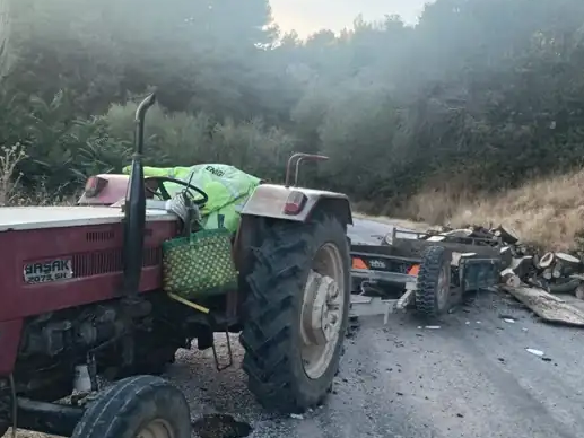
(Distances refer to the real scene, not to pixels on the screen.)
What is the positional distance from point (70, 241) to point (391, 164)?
24043mm

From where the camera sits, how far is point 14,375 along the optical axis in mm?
2691

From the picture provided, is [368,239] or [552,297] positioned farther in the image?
[368,239]

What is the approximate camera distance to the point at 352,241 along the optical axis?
9.93 meters

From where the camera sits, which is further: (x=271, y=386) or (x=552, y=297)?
(x=552, y=297)

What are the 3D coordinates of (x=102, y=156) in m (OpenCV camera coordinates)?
(-3.08, -1.01, 10.95)

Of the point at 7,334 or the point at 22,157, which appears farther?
the point at 22,157

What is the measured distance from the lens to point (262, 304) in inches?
143

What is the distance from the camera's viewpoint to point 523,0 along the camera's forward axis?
1101 inches

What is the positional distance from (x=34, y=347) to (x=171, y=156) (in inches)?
509

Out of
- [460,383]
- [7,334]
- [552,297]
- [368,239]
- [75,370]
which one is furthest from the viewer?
[368,239]

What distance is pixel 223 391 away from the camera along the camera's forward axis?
4.32 m

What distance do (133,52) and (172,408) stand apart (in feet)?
80.6

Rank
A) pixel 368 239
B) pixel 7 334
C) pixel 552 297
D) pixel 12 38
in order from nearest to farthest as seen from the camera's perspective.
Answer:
1. pixel 7 334
2. pixel 552 297
3. pixel 368 239
4. pixel 12 38

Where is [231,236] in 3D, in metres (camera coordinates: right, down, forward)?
(-0.34, 0.10, 3.70)

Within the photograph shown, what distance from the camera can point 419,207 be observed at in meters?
22.3

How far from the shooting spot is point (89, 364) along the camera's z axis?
298cm

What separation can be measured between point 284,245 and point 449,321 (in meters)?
3.91

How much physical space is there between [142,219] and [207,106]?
2212cm

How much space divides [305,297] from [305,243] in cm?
43

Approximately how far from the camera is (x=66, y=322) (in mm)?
2792

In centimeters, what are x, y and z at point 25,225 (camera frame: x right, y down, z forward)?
(-100, 3, 252)

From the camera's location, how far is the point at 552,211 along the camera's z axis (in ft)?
50.2
